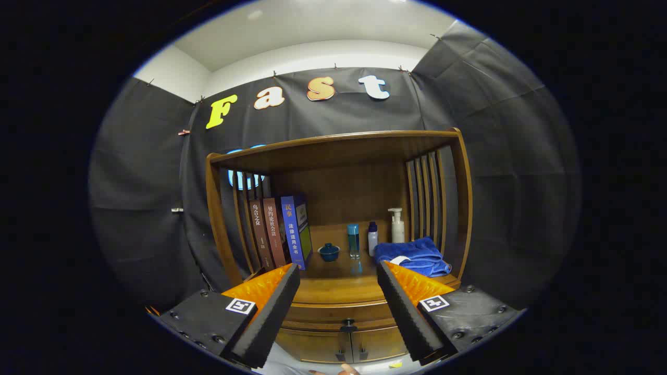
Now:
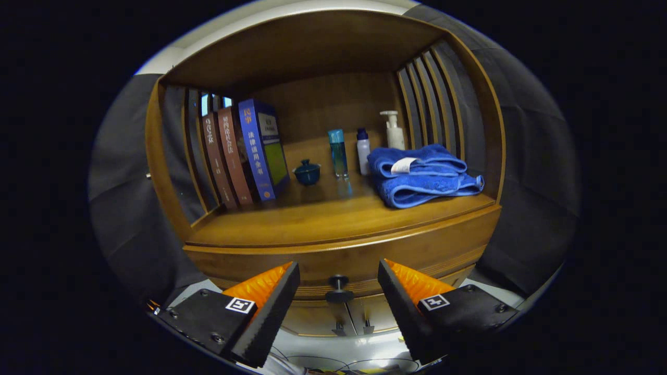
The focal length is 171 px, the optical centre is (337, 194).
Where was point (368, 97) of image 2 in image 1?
[380, 188]
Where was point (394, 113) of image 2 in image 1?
[398, 210]
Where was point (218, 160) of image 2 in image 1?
[263, 239]
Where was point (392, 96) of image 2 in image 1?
[400, 184]
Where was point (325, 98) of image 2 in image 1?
[346, 189]
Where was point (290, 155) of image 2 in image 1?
[315, 234]
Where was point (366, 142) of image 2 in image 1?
[375, 234]
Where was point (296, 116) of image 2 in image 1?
[322, 202]
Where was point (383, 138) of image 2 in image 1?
[388, 228]
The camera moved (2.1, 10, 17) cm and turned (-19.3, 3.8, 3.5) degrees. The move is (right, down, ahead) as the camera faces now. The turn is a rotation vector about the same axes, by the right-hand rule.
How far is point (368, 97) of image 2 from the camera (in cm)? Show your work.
In image 1: (380, 188)
Lens distortion: too large to triangulate
Estimated depth ≈ 45.3 cm
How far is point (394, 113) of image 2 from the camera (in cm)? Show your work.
In image 1: (398, 210)
Lens distortion: too large to triangulate
Estimated depth ≈ 39.9 cm
